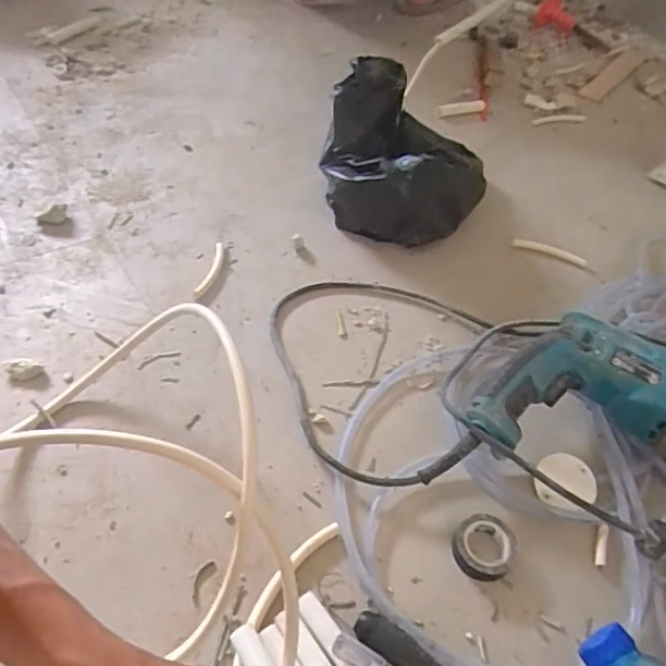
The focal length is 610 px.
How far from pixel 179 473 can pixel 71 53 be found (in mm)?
889

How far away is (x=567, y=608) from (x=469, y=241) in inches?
19.64

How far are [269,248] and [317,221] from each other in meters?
0.088

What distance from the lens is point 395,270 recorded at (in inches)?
33.47

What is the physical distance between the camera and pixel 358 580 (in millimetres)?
539

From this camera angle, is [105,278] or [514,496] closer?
[514,496]

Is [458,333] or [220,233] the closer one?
[458,333]

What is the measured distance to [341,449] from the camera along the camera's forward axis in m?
0.622

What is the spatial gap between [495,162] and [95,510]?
2.687ft

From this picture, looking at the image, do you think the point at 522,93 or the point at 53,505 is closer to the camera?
the point at 53,505

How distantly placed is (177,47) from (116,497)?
3.098 feet

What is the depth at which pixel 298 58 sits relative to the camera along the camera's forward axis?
3.944 ft

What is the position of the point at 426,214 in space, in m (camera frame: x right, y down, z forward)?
(0.122, -0.155, 0.795)

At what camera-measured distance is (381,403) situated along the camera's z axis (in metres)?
0.673

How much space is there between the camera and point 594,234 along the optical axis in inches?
36.60

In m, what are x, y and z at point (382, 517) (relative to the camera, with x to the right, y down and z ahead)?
(0.047, 0.176, 0.578)

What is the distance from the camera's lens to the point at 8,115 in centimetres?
97.4

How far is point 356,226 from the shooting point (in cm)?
84.4

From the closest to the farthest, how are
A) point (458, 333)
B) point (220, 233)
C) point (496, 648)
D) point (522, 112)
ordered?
point (496, 648) < point (458, 333) < point (220, 233) < point (522, 112)

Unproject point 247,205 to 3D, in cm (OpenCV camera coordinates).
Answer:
(-12.5, -18.7, 88.4)

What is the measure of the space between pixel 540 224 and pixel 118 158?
65.5 centimetres

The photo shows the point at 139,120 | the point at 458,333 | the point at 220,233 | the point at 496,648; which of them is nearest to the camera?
the point at 496,648

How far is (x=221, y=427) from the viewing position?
2.078 ft
